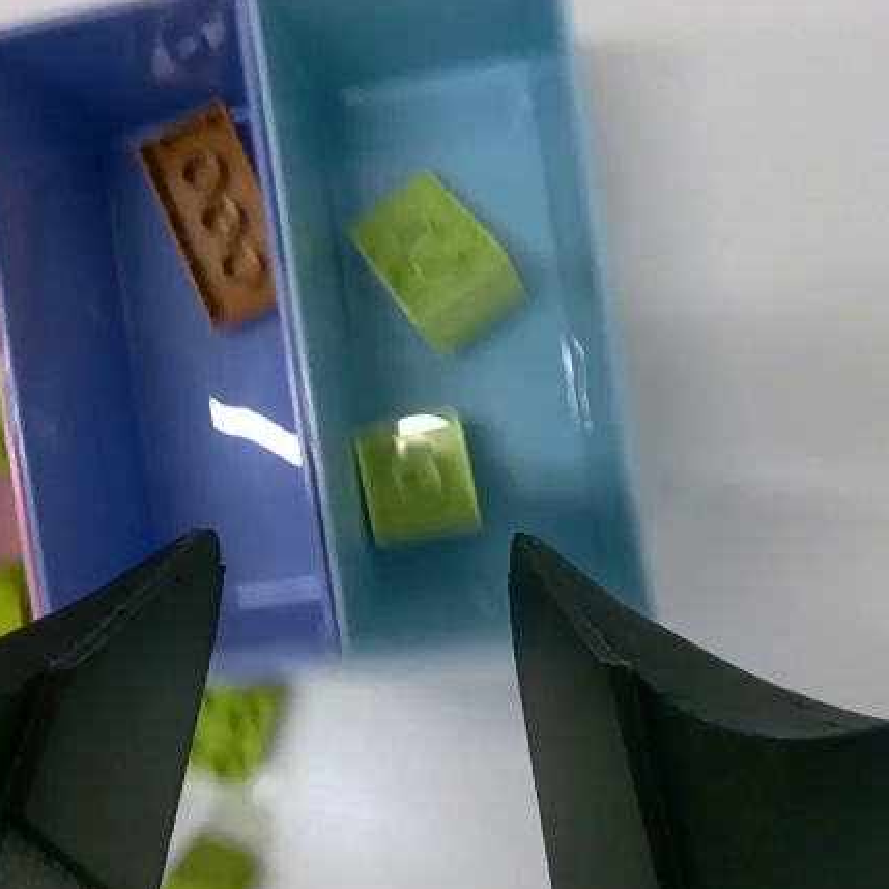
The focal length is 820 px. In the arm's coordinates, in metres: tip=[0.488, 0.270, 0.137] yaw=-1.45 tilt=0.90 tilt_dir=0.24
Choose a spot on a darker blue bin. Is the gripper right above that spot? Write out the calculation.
Darker blue bin: pixel (127, 434)
Going straight down, the gripper lands at: (420, 521)
Error right in the picture: about -0.094 m
Error up in the picture: about 0.025 m
Picture right, in the arm's axes = (cos(yaw), sin(yaw)) = (cos(-1.45), sin(-1.45)) = (0.121, -0.993)
Picture up, in the arm's axes = (-sin(yaw), cos(yaw)) = (0.993, 0.121)
Move = error right * picture right + error up * picture up = -0.094 * (0.121, -0.993) + 0.025 * (0.993, 0.121) = (0.013, 0.096) m
New position = tip + move = (0.488, 0.270) + (0.013, 0.096) = (0.501, 0.366) m
Distance to move = sqrt(0.013^2 + 0.096^2) = 0.097 m
Lined up (within 0.02 m)? 0.097 >= 0.02, so no
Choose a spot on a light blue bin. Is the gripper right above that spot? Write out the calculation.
Light blue bin: pixel (541, 185)
Going straight down, the gripper lands at: (420, 521)
Error right in the picture: about 0.036 m
Error up in the picture: about 0.102 m
Picture right, in the arm's axes = (cos(yaw), sin(yaw)) = (cos(-1.45), sin(-1.45)) = (0.121, -0.993)
Picture up, in the arm's axes = (-sin(yaw), cos(yaw)) = (0.993, 0.121)
Move = error right * picture right + error up * picture up = 0.036 * (0.121, -0.993) + 0.102 * (0.993, 0.121) = (0.106, -0.023) m
New position = tip + move = (0.488, 0.270) + (0.106, -0.023) = (0.594, 0.247) m
Distance to move = sqrt(0.106^2 + (-0.023)^2) = 0.108 m
Lined up (within 0.02 m)? 0.108 >= 0.02, so no
